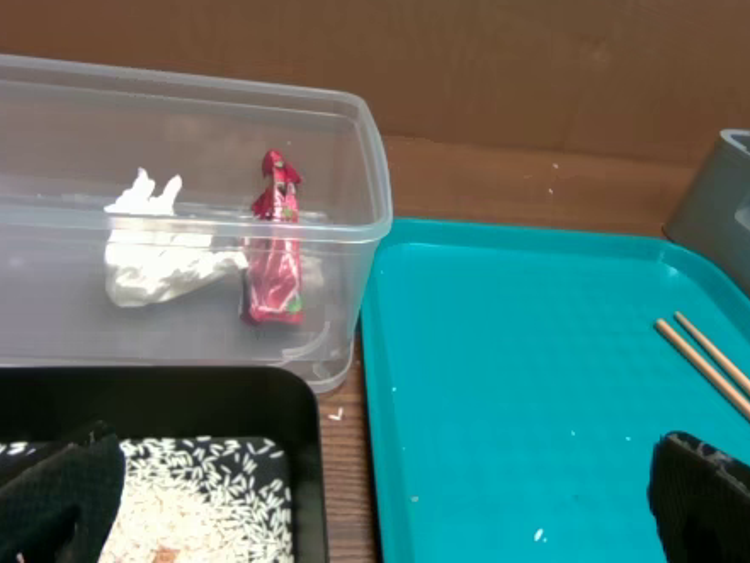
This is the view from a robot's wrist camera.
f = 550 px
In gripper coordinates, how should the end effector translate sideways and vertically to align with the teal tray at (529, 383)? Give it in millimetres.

It's 85 mm to the right and 143 mm down.

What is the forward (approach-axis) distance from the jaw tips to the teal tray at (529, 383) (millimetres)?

Close to 196 mm.

